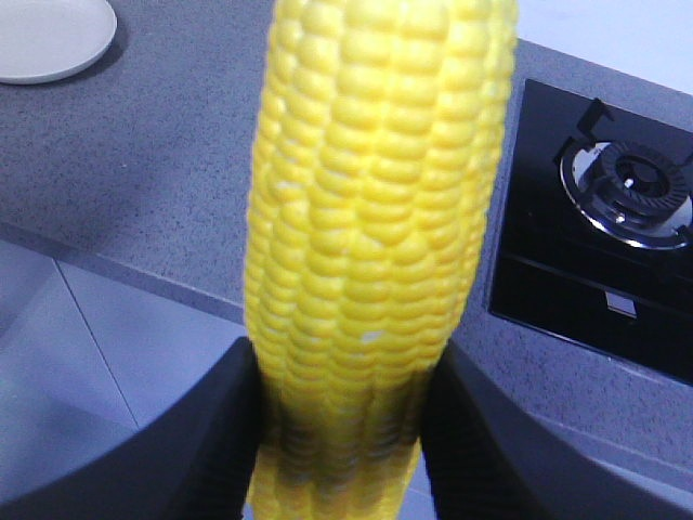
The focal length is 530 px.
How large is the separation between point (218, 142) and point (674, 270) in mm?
494

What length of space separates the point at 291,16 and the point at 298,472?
3.39 inches

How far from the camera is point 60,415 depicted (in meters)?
1.088

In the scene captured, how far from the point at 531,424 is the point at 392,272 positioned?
0.032 metres

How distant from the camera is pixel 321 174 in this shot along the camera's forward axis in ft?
0.269

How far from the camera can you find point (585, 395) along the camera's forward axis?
0.463 meters

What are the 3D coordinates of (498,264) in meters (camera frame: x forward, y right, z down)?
(0.526, 0.145, 0.020)

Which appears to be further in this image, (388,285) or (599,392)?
(599,392)

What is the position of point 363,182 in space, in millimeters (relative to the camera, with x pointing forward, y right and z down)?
(81, 2, -9)

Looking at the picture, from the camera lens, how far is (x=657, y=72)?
0.764 metres

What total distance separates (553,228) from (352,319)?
1.712ft

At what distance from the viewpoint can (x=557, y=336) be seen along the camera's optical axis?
490 mm

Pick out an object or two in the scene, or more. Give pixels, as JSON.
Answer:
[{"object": "black glass hob", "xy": [605, 271]}]

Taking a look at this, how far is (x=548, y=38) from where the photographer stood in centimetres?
76.7

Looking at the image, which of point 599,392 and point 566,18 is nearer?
point 599,392

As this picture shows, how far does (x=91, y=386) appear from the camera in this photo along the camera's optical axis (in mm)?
833

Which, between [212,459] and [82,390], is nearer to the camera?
[212,459]

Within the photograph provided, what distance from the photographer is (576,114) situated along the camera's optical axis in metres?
0.689
